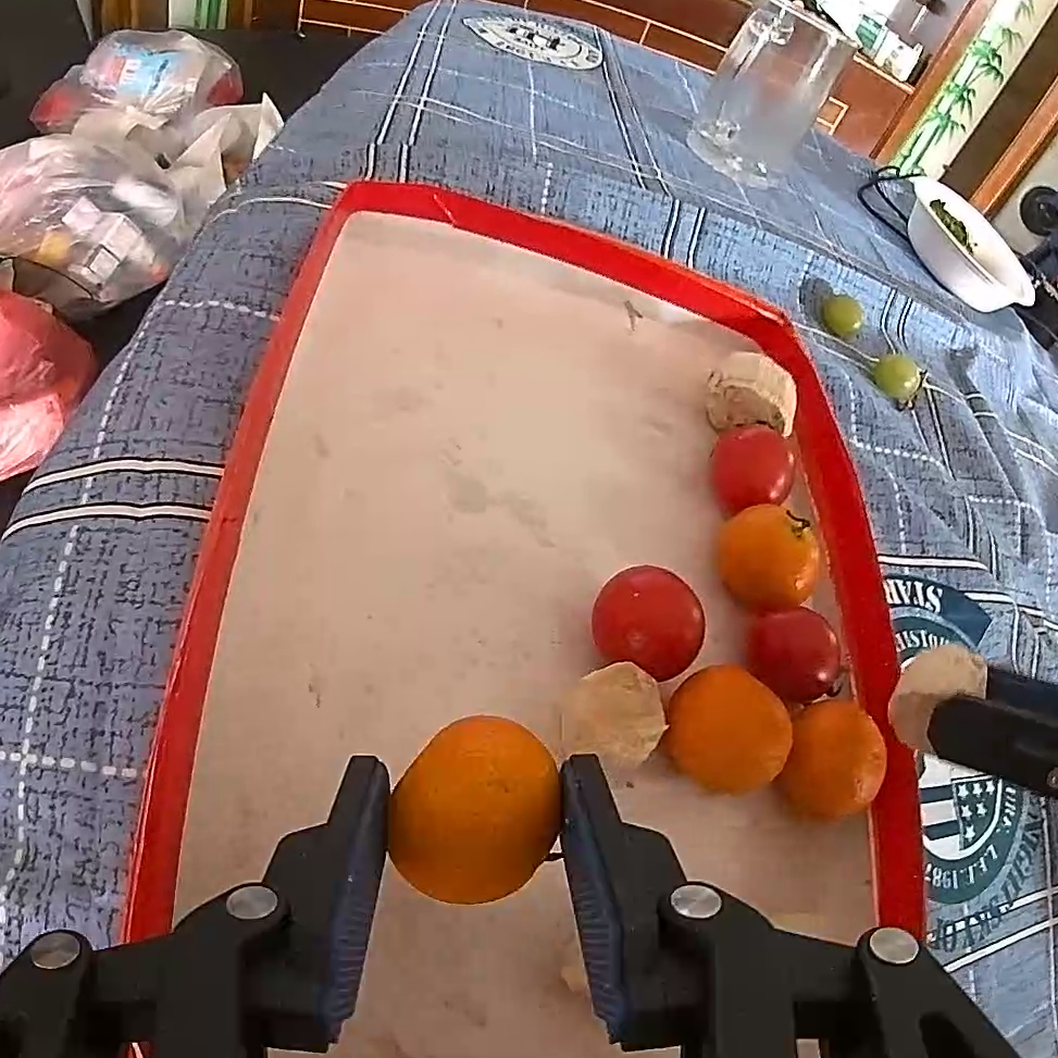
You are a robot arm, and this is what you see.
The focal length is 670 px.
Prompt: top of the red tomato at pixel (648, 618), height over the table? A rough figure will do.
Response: Approximately 22 mm.

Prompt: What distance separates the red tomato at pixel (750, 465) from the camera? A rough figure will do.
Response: Approximately 213 mm.

